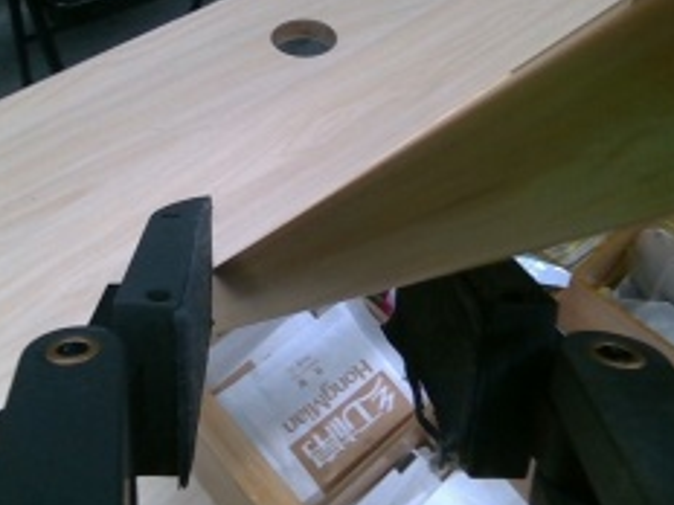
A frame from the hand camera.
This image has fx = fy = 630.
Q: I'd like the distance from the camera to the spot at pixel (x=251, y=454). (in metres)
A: 0.204 m.
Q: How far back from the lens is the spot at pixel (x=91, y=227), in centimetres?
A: 34.5 cm.
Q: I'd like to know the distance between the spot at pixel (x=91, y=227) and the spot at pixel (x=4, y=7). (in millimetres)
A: 1534 mm.
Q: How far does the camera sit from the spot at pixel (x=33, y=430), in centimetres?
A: 5.6 cm.
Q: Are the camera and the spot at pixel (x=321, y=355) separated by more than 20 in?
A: No.
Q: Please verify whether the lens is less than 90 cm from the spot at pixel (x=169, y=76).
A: Yes.
